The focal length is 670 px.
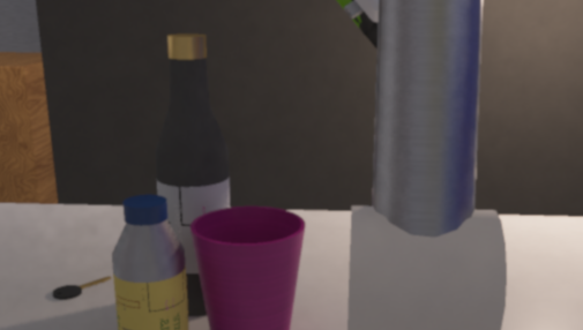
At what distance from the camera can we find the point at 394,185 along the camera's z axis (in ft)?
0.859

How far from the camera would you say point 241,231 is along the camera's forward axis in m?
0.545

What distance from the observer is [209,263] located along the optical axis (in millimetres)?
479

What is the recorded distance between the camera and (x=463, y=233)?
25.6 cm

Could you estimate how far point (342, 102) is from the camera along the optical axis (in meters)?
1.040

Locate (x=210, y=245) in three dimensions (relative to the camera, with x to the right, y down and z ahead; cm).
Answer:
(-5.7, 5.6, 47.1)

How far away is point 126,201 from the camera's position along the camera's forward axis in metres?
0.470

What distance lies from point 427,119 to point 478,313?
0.250 feet

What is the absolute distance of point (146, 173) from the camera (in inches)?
43.08

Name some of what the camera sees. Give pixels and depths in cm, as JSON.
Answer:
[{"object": "cup", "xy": [248, 277], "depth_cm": 47.3}, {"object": "bottle", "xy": [191, 154], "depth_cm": 53.3}]

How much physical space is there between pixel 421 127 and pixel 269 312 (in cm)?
27.1

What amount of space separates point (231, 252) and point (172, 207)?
0.100m

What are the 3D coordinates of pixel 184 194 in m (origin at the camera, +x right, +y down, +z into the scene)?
(-0.086, 0.024, 0.540)

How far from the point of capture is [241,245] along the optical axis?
463 millimetres
